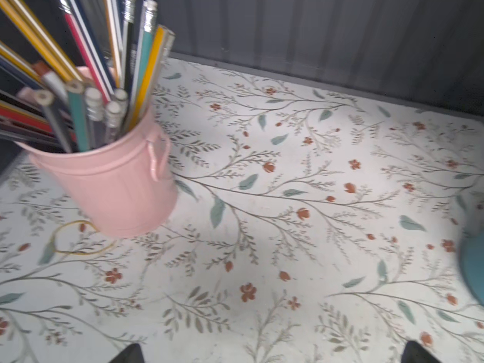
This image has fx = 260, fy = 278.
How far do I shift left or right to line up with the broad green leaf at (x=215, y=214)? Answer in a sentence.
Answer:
The arm's lateral step to align the jaws with the broad green leaf at (x=215, y=214) is 0.059 meters left.
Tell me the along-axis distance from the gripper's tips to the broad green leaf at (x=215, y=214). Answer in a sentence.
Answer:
Along where the gripper points, the separation between its tips and the broad green leaf at (x=215, y=214) is 0.196 meters.
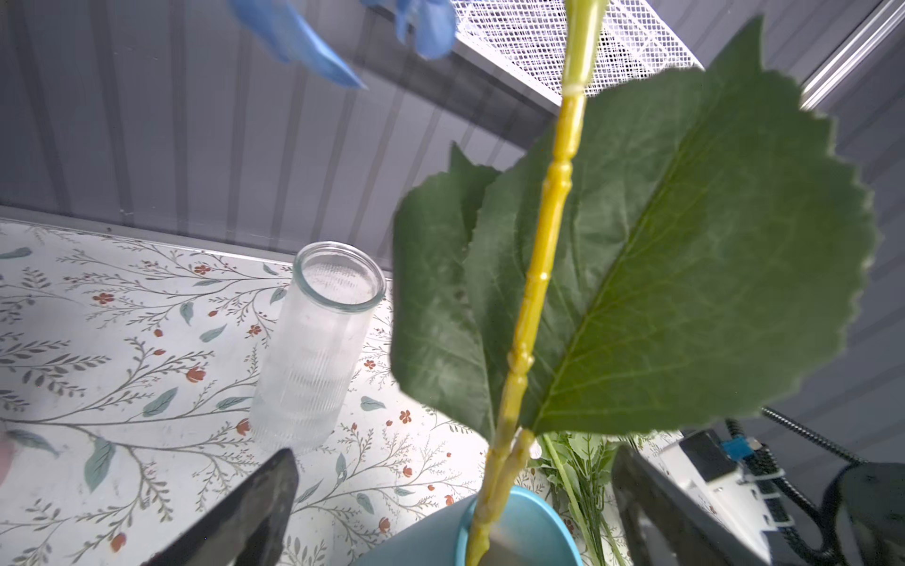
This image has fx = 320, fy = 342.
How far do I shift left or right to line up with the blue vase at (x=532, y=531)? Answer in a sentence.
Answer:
The arm's lateral step to align the jaws with the blue vase at (x=532, y=531) is 0.044 meters right.
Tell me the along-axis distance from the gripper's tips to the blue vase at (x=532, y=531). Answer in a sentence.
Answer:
Along where the gripper points, the separation between its tips and the blue vase at (x=532, y=531) is 0.034 meters.
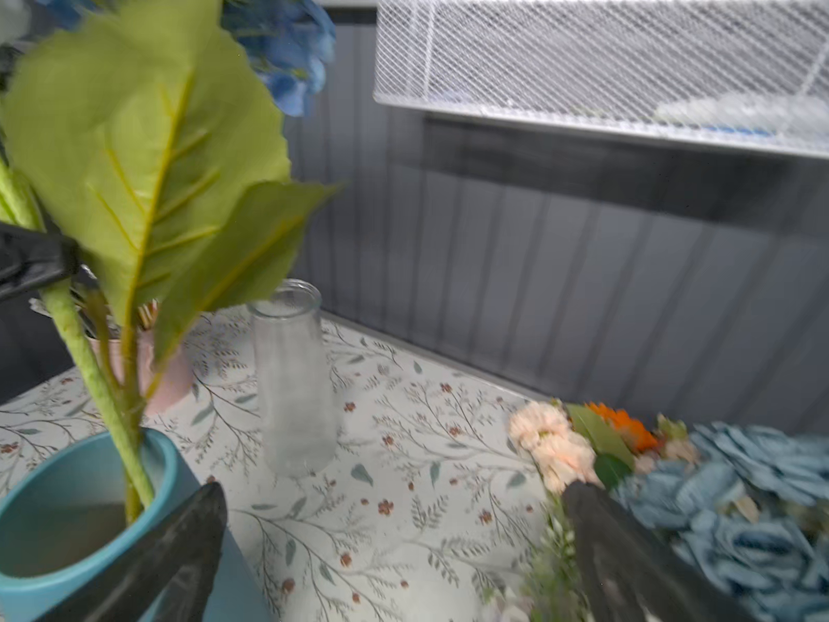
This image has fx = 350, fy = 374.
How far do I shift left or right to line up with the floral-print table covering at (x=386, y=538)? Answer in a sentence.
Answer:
The arm's lateral step to align the jaws with the floral-print table covering at (x=386, y=538) is 0.012 meters left.
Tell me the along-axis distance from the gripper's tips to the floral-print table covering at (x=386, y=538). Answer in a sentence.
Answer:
Along where the gripper points, the separation between its tips and the floral-print table covering at (x=386, y=538) is 0.151 meters.
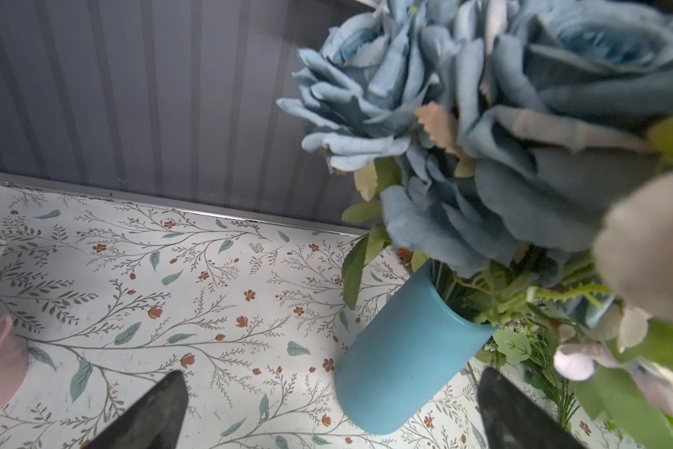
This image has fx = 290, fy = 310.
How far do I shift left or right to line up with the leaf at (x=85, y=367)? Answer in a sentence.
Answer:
The arm's lateral step to align the jaws with the leaf at (x=85, y=367) is 0.256 meters left.
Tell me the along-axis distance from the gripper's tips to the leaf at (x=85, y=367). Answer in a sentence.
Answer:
Along where the gripper points, the separation between its tips and the leaf at (x=85, y=367) is 0.151 meters.
